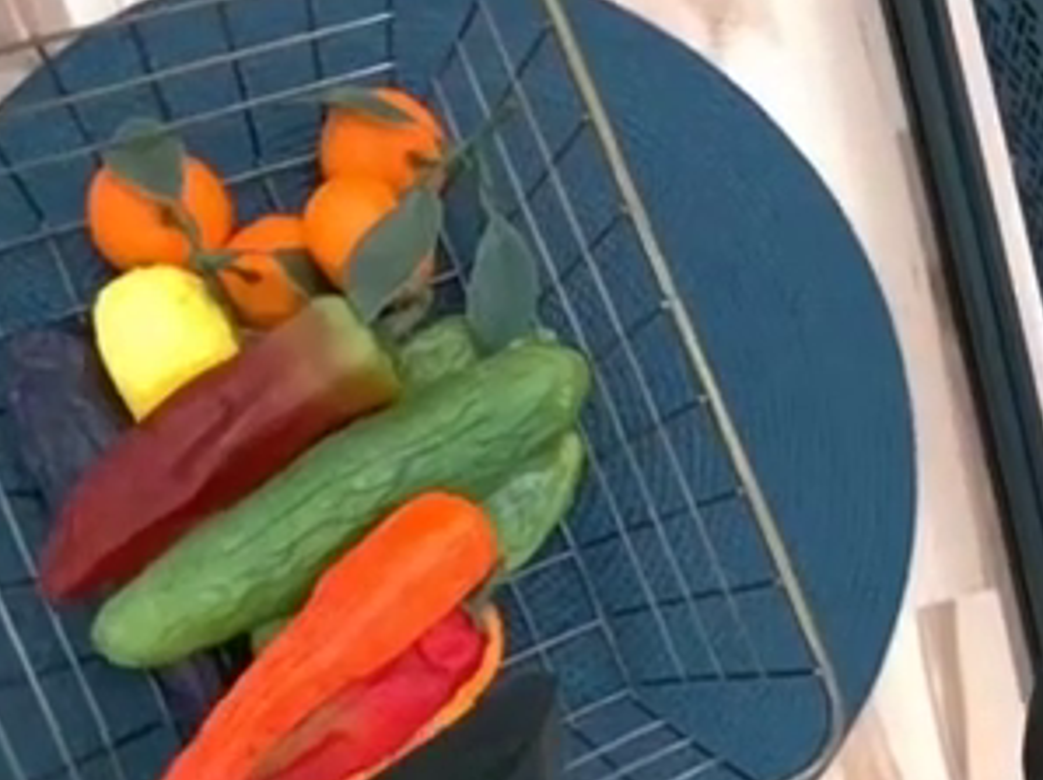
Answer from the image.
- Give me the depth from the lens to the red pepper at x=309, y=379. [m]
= 0.339
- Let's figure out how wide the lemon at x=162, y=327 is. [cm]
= 3.8
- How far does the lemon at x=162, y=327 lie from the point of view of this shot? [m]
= 0.354
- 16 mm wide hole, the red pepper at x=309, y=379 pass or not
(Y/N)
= N
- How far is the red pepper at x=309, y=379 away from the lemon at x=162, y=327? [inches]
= 2.3
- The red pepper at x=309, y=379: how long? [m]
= 0.118
